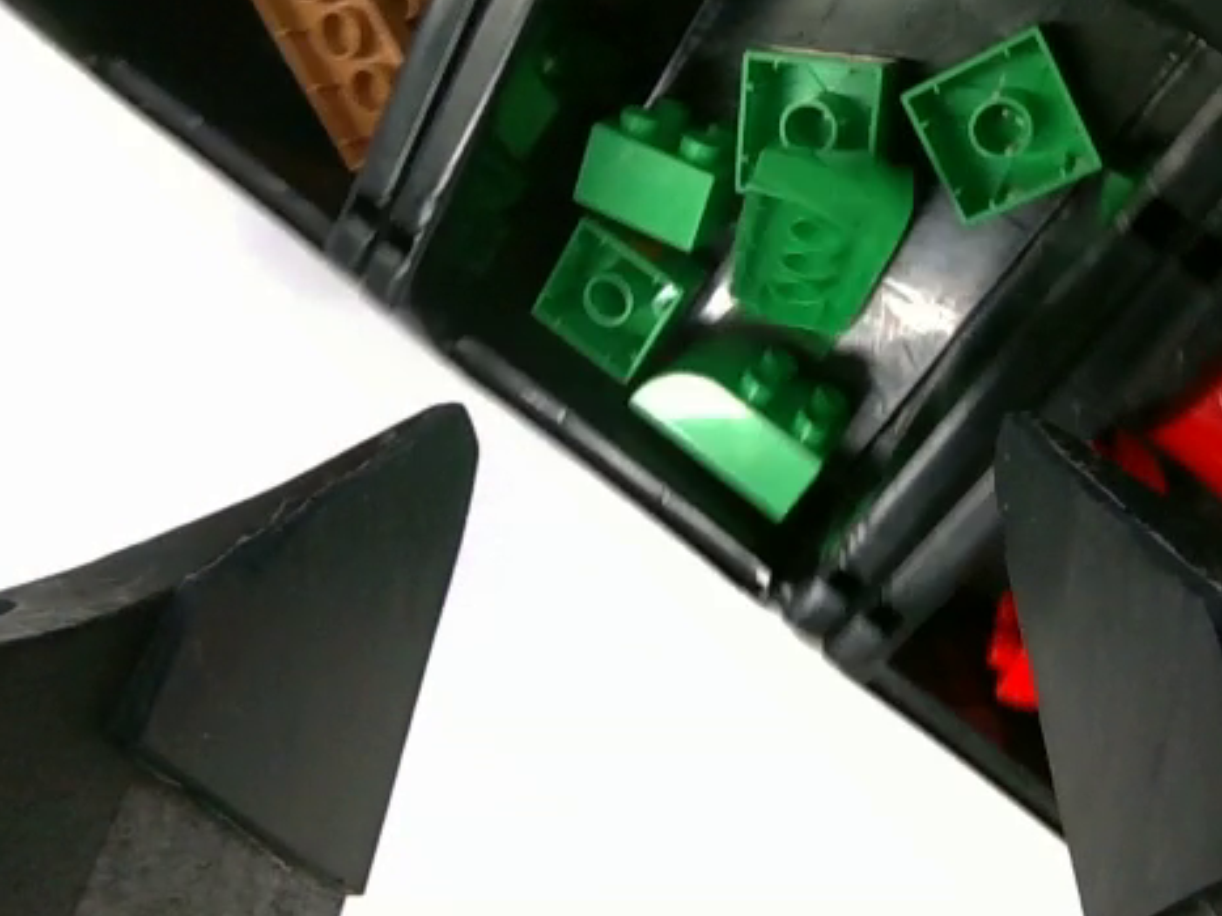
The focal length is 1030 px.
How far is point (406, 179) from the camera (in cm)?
20.0
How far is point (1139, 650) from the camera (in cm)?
9.1
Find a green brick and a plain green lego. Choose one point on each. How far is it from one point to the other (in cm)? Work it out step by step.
Green brick: at (817, 103), depth: about 22.1 cm
Plain green lego: at (998, 124), depth: about 21.9 cm
Difference in the image plane: about 3.9 cm
Depth difference = 22.1 - 21.9 = 0.2 cm
Straight-line distance = sqrt(difference in the image plane^2 + depth difference^2) = sqrt(3.9^2 + 0.2^2) = 3.9 cm
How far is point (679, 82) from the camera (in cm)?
25.6
